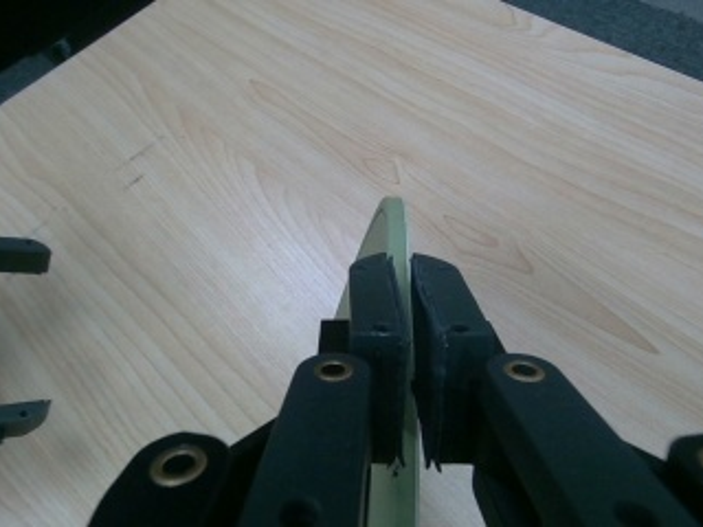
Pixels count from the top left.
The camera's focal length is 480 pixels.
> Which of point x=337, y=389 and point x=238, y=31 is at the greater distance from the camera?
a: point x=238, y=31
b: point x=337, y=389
a
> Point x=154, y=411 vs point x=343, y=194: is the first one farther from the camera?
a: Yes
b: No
b
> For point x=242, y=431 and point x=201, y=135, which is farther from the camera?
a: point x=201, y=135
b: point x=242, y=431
a
